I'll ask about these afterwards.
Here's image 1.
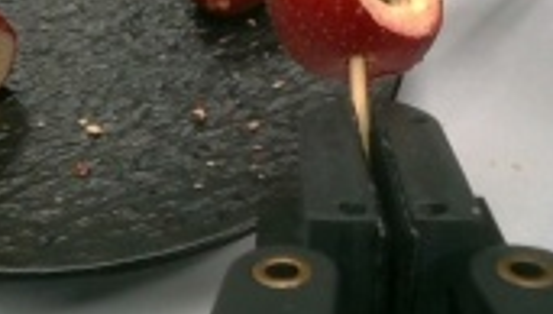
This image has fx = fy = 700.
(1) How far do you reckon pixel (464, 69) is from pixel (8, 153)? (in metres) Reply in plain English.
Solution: They're about 0.159 metres apart.
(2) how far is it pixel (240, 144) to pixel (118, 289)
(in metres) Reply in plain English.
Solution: My estimate is 0.053 metres.
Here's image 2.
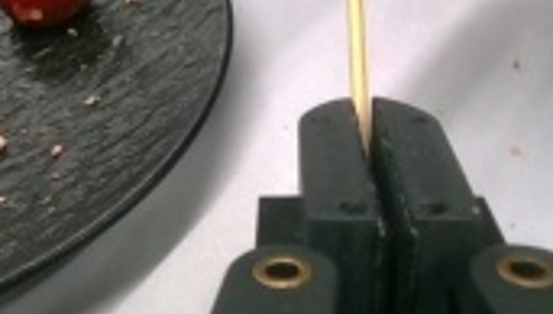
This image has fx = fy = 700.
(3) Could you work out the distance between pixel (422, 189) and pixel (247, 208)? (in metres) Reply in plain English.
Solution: That's roughly 0.117 metres.
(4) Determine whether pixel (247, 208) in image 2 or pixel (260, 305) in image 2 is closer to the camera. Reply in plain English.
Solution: Pixel (260, 305) in image 2 is nearer the lens.
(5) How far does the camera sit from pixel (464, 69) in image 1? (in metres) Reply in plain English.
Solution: I'd estimate 0.256 metres.
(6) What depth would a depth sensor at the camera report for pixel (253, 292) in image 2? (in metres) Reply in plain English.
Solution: Approximately 0.068 metres.
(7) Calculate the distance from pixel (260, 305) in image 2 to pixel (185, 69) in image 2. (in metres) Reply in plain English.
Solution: The distance is about 0.143 metres.
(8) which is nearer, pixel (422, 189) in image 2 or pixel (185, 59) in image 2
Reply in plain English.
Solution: Pixel (422, 189) in image 2, by the look of it.
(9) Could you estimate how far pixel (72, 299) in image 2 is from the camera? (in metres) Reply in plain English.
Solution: Close to 0.176 metres.
